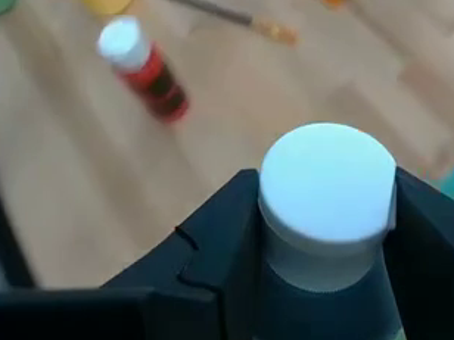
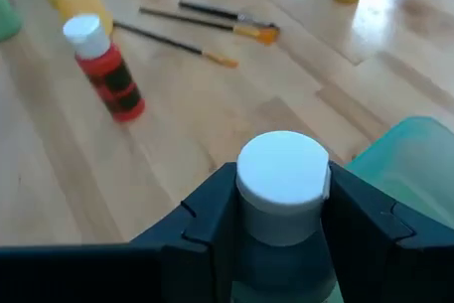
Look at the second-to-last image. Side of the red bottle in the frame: left.
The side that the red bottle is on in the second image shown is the left.
